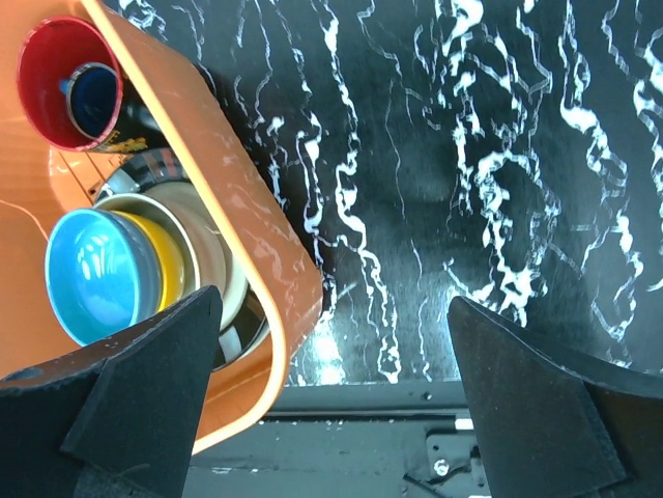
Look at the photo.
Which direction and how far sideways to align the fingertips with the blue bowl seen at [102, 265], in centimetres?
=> 19.9 cm left
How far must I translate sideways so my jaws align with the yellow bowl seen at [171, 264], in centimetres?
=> 13.5 cm left
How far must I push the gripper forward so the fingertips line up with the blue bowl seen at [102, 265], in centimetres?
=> 13.5 cm
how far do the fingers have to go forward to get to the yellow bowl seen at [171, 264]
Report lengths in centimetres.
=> 13.0 cm
